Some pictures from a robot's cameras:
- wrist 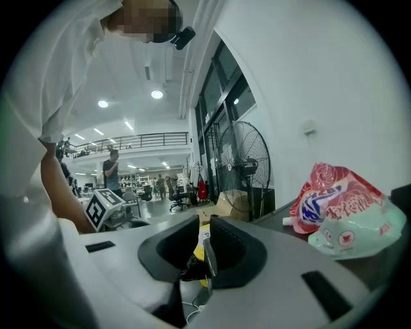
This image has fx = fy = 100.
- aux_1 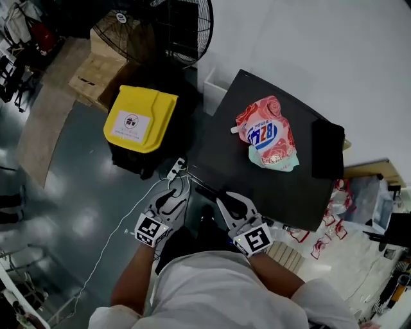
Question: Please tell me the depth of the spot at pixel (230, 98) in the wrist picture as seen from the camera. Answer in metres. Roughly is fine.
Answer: 1.8m

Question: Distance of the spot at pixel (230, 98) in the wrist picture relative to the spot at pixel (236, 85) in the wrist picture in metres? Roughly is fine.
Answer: 0.4m

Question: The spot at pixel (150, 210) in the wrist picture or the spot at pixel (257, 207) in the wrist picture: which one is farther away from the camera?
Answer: The spot at pixel (150, 210) in the wrist picture

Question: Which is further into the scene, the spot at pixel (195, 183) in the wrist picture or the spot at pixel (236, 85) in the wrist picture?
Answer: The spot at pixel (195, 183) in the wrist picture

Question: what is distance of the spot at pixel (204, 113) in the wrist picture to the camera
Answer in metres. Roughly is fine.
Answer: 3.7m

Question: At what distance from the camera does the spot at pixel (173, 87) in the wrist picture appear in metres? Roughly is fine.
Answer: 3.7m

